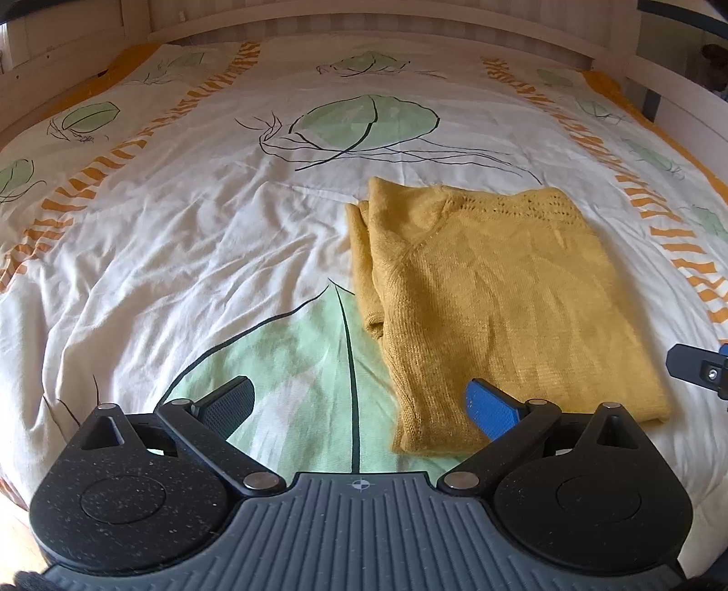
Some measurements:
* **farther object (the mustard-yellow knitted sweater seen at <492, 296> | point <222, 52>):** point <222, 52>
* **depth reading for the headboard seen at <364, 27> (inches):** 36.7
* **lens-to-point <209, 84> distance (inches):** 27.6
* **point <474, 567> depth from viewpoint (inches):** 1.5
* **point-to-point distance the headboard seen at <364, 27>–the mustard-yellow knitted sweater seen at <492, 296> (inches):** 49.2
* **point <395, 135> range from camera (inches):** 17.3
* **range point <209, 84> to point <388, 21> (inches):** 27.5
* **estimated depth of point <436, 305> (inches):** 7.5
